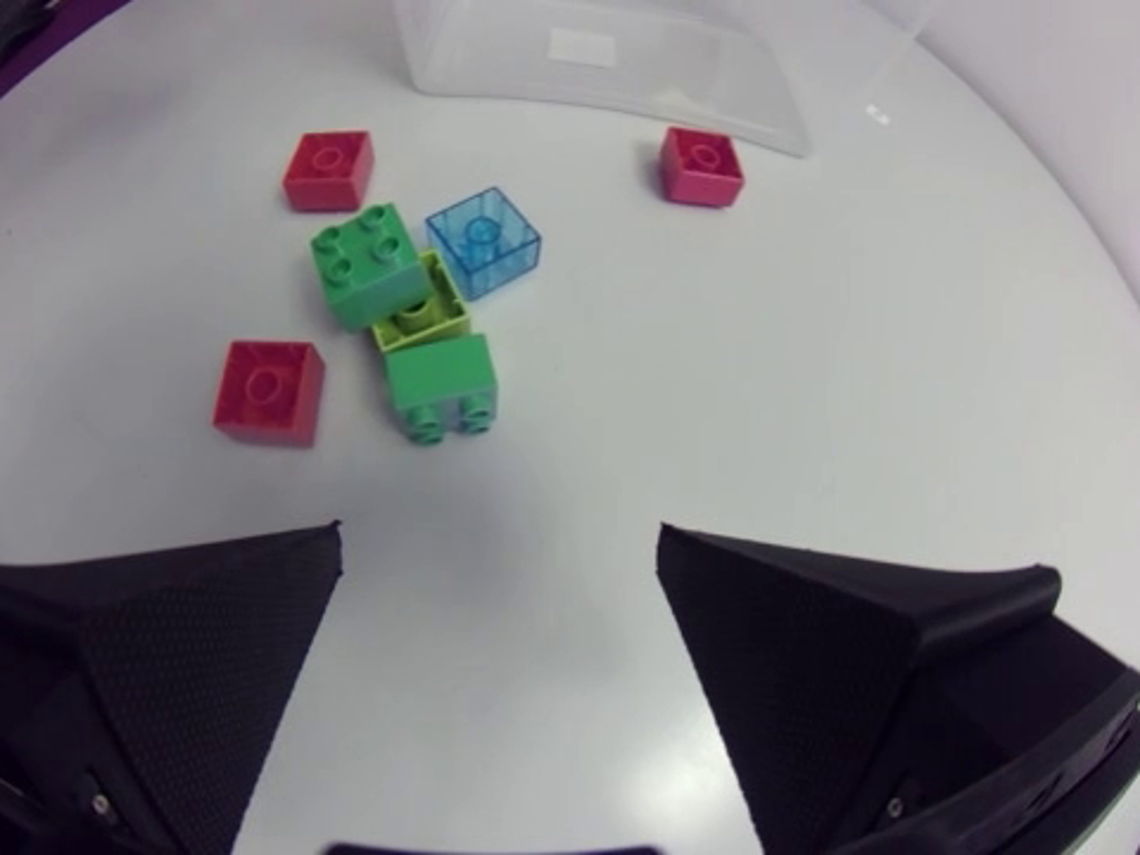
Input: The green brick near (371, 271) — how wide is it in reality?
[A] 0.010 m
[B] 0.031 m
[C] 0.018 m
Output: [B] 0.031 m
